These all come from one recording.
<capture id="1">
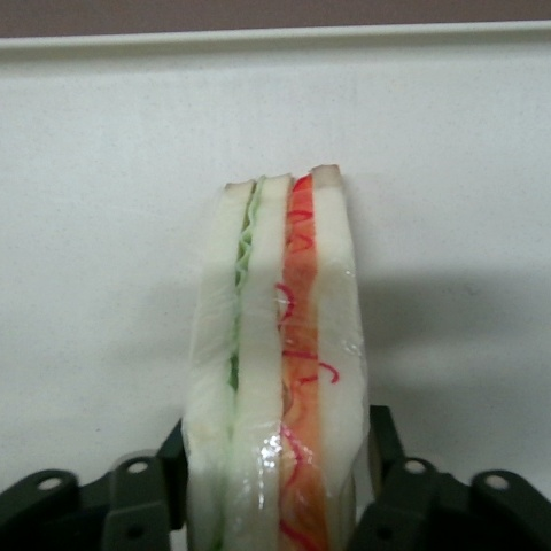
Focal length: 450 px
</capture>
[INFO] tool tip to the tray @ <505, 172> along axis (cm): 4.2
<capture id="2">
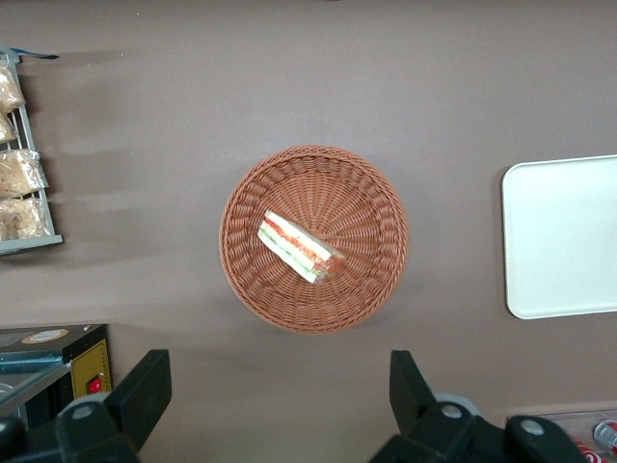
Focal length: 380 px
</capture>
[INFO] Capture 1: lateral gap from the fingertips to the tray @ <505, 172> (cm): right by 9.0
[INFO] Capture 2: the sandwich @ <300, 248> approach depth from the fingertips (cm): 36.4
